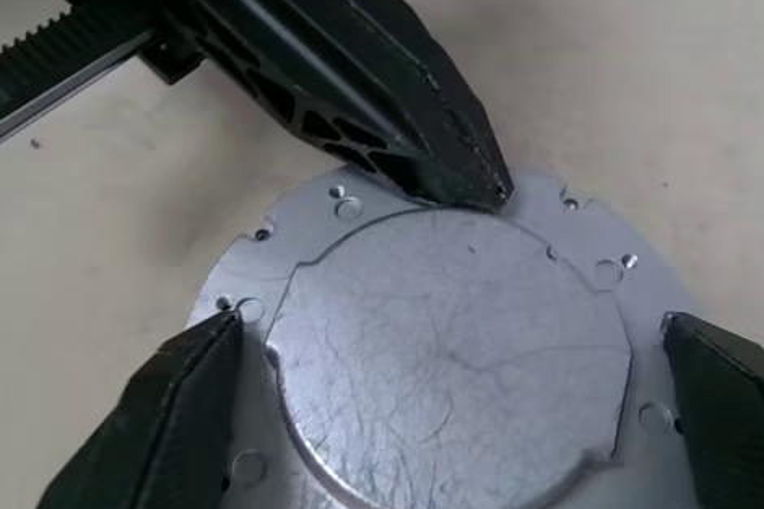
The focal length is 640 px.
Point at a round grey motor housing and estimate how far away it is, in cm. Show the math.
Location: (460, 451)
Edges: (238, 400), (673, 400)
Span in pixels = 673 - 238 = 435 px
Actual span ≈ 6.6 cm
Distance from the camera = focal length * actual span / span in pixels = 640 * 6.6 / 435 = 9.7 cm
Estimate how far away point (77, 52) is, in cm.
12.2
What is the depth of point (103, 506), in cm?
6.1
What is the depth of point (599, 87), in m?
0.18
